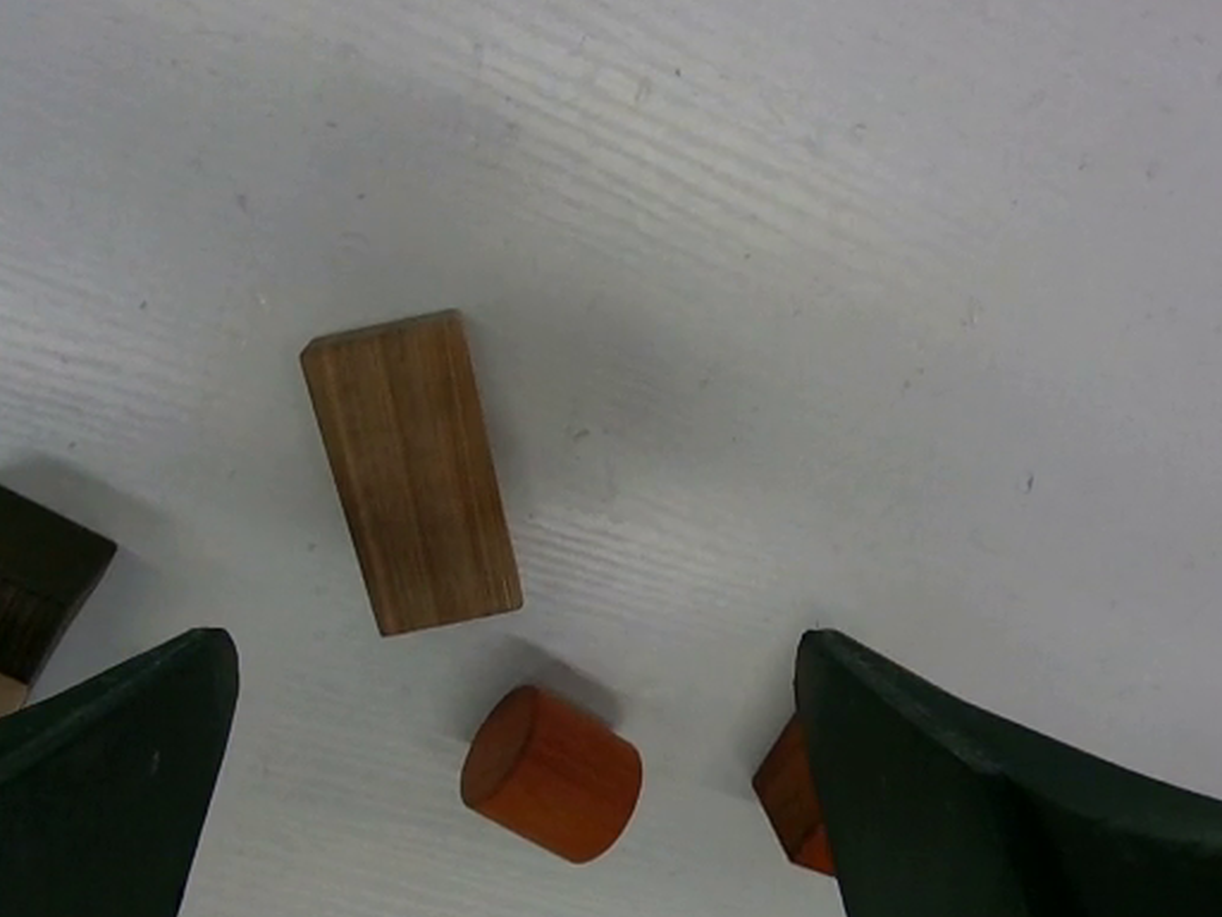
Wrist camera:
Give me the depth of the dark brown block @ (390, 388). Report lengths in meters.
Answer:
0.171m
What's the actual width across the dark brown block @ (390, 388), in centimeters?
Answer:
3.0cm
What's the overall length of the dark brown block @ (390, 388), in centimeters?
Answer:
6.0cm
